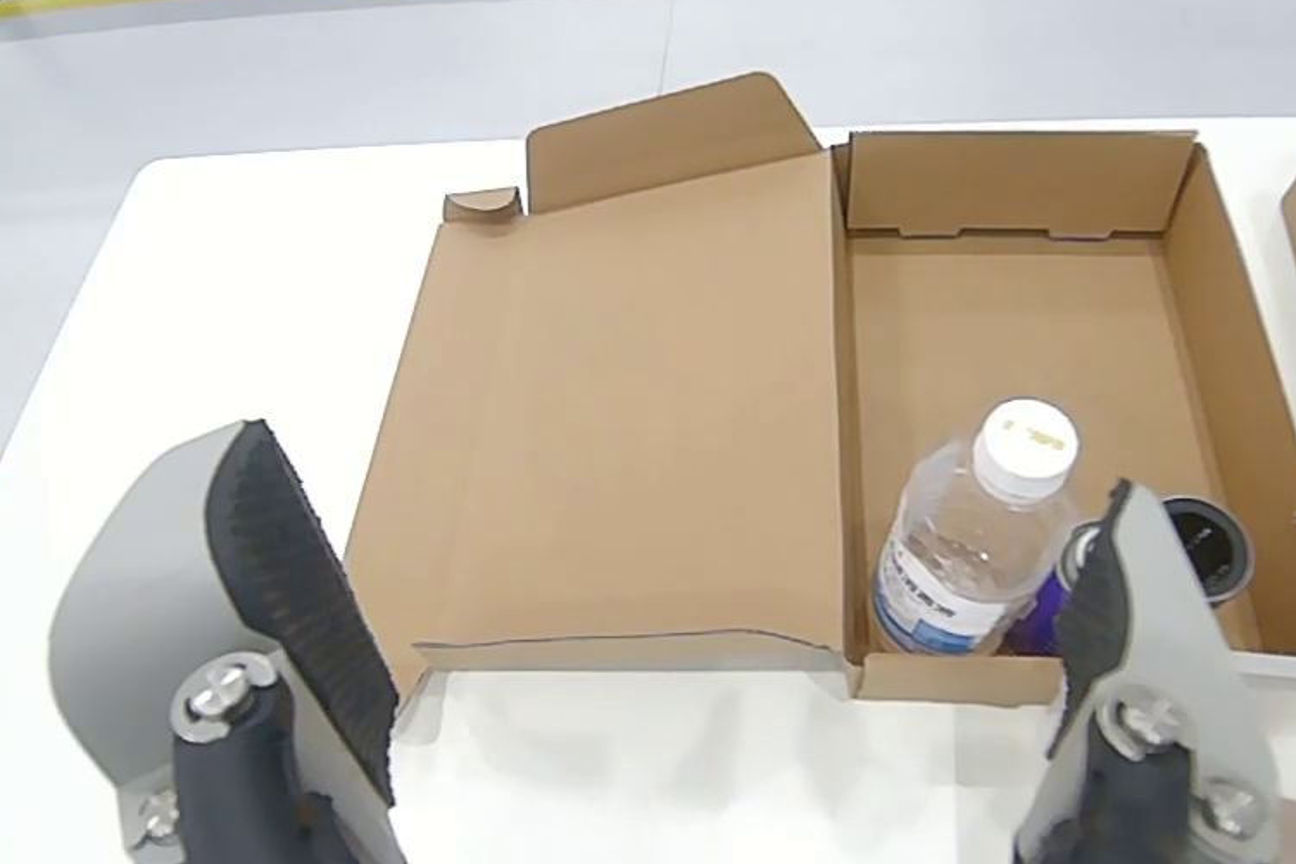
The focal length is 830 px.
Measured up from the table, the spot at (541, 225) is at 18 millimeters.
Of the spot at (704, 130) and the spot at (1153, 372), the spot at (704, 130) is higher.
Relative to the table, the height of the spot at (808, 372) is 61 millimeters.
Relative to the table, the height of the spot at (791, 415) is 60 millimeters.
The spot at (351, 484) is 0 millimeters above the table.
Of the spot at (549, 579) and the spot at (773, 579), the spot at (773, 579) is higher.
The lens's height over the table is 418 millimeters.
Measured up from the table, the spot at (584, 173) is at 43 millimeters.
